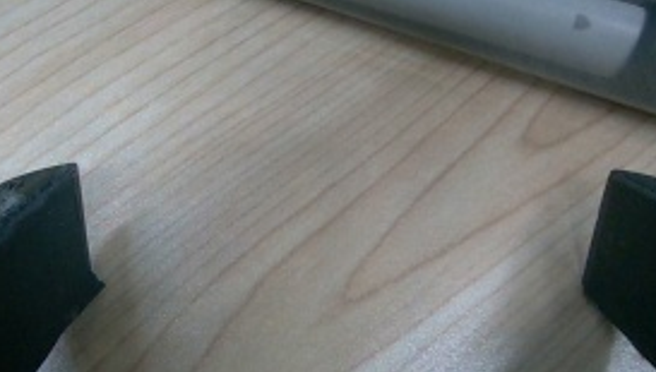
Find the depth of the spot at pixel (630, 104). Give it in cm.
The camera is 11cm from the spot at pixel (630, 104).
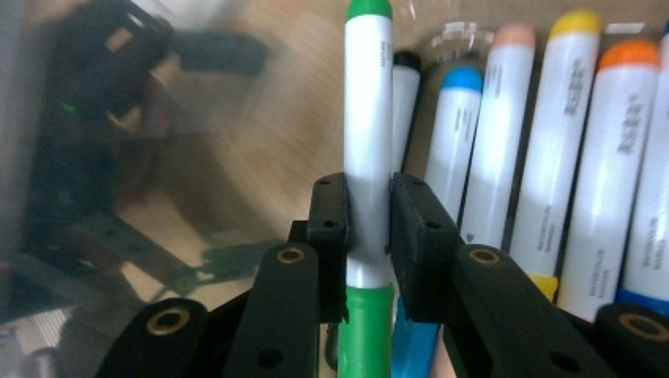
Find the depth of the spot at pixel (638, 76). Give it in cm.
The camera is 11cm from the spot at pixel (638, 76).
